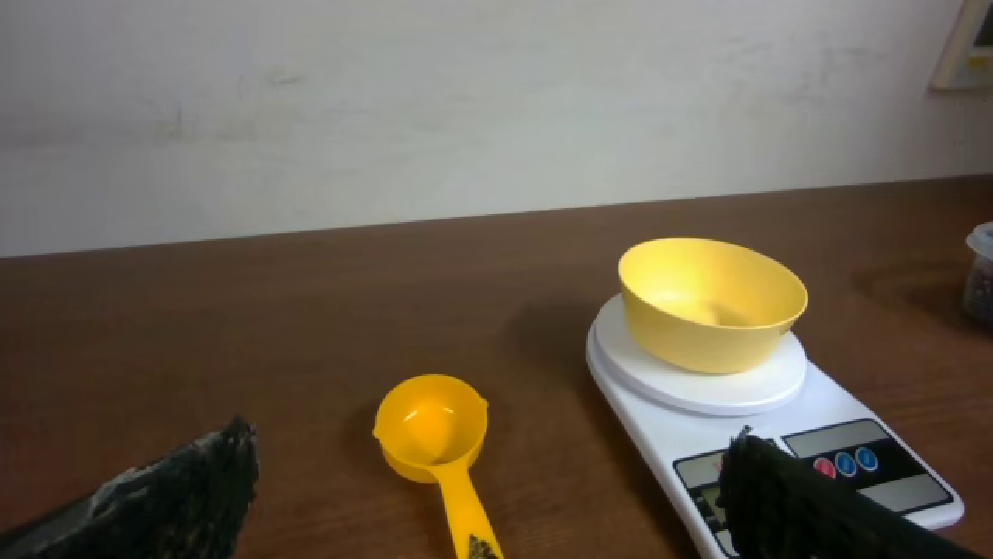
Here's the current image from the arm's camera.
Question: After a pan to centre the white scale near 685,410 that stops halfway, on which side of centre does the white scale near 685,410 remain, right or left? Format: JSON
Answer: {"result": "right"}

Question: If you covered the half of the photo that does show the part of the white scale near 685,410, which half would stay visible, left or right? Format: JSON
Answer: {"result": "left"}

